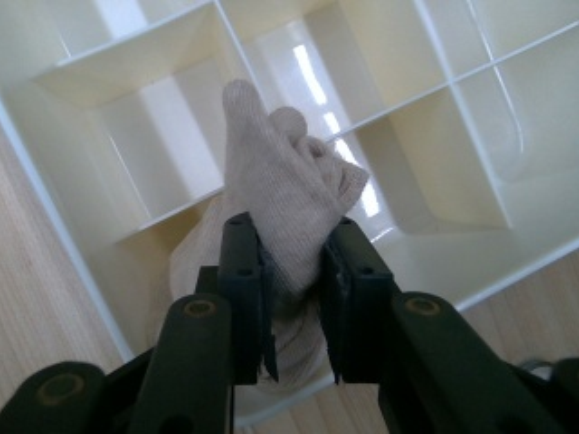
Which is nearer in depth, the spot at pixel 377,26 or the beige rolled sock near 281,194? the beige rolled sock near 281,194
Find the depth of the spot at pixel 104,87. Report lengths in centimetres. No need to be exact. 15 centimetres
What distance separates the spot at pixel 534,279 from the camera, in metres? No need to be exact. 0.21 metres
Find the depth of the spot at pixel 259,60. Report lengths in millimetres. 174 millimetres
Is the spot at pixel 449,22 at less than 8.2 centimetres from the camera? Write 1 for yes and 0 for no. 0
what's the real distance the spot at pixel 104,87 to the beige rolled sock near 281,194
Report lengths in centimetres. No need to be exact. 10 centimetres
